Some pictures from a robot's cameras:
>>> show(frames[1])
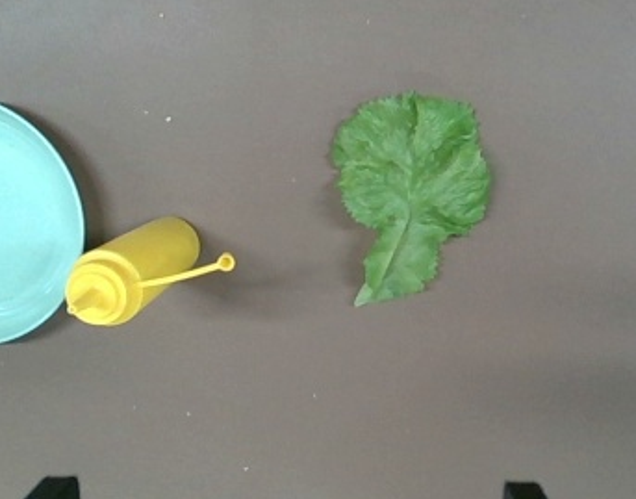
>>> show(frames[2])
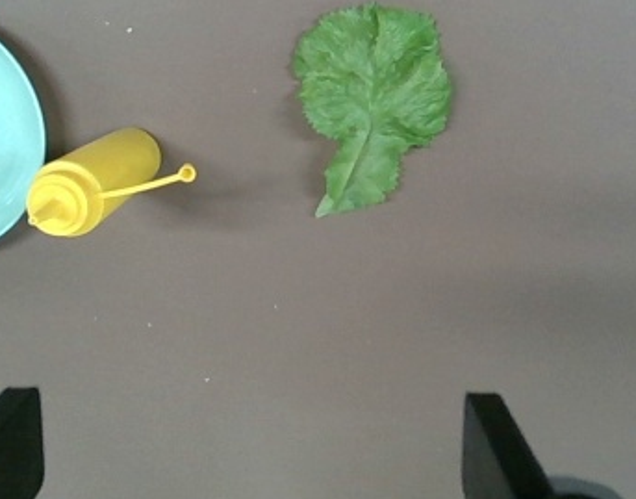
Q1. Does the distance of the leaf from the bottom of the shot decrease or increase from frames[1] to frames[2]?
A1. increase

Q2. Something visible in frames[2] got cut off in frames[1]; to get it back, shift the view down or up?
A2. down

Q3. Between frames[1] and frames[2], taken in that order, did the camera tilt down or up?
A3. down

